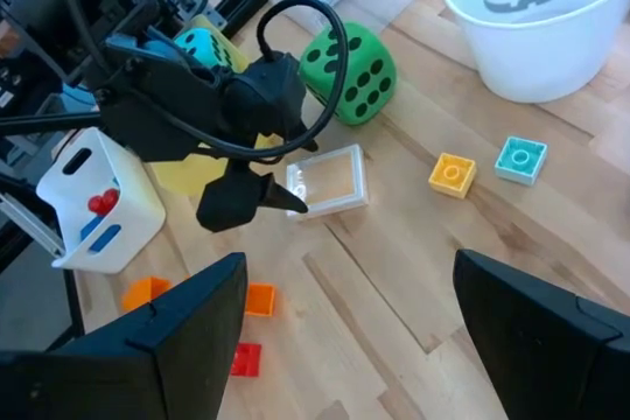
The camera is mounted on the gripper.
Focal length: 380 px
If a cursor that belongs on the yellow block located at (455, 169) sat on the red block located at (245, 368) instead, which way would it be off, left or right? left
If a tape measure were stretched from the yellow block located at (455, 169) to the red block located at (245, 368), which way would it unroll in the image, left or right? left
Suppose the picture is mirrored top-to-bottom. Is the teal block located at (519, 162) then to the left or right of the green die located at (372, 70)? right
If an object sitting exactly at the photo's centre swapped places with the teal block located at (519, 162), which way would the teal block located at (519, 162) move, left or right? left
